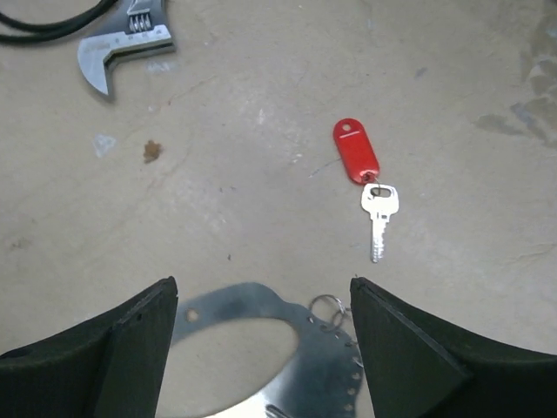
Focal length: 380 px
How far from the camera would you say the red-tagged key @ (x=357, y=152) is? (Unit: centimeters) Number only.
26.5
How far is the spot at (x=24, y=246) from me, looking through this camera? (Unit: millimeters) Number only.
251
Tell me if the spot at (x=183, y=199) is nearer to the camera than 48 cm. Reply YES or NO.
YES
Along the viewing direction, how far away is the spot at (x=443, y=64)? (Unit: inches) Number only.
11.3
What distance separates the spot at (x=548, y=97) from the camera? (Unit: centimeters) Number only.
28.3
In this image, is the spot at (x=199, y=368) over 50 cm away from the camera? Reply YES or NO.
NO
